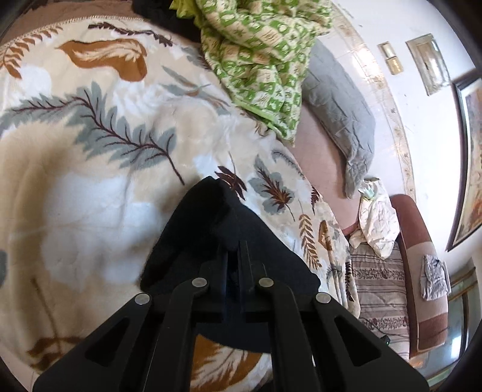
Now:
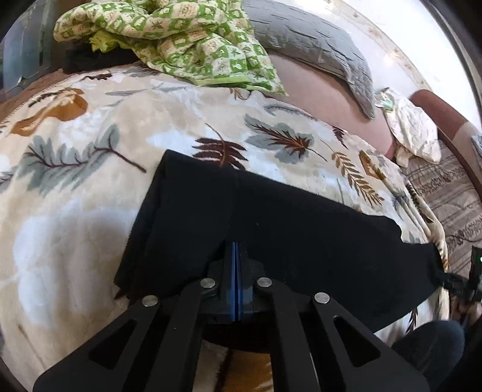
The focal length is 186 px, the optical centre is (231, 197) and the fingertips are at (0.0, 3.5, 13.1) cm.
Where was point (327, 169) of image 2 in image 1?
[291, 228]
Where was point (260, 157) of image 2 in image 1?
[253, 201]
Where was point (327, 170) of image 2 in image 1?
[291, 229]
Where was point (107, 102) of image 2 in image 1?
[162, 80]
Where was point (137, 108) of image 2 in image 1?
[197, 126]
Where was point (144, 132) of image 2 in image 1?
[194, 151]
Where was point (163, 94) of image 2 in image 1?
[217, 118]
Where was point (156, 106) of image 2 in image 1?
[209, 130]
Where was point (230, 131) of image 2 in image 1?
[242, 167]
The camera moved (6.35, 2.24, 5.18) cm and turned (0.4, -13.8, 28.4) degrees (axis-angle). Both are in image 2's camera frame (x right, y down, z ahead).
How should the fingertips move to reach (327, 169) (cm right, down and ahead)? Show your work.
Same point in image 1: (291, 228)
Lens distortion: too large to triangulate
Depth by eye ≈ 25.0 cm
Right of the camera ≈ 14.4 cm
Down from the camera ≈ -4.1 cm
Offset = (right, down, depth) - fingertips = (14.4, -4.1, 25.0) - (0.0, 3.5, 13.1) = (14.4, -7.6, 11.9) cm
Between the fingers? no
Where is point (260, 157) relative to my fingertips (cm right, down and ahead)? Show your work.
Same point in image 1: (253, 201)
Lens distortion: small
With the camera's turn undone = (253, 201) rotated by (-0.4, 13.8, -28.4) degrees = (298, 180)
Parallax in x = 298 - 260 = 38 px
Pixels from centre = 298 - 231 = 67 px
Depth = (focal length · move right - pixels from centre · move ahead) / parallax = (186 · 6.35 - 67 · 5.18) / 38 = (1181.1 - 347.06) / 38 = 834.04 / 38 = 21.9 cm
Right of the camera = (x - centre x) · depth / focal length = (260 - 231) · 21.9 / 186 = 3.4 cm
Down from the camera = (y - centre y) · depth / focal length = (157 - 197) · 21.9 / 186 = -4.7 cm
Offset = (right, down, depth) - fingertips = (3.4, -4.7, 21.9) - (0.0, 3.5, 13.1) = (3.4, -8.2, 8.8) cm
Between the fingers? no
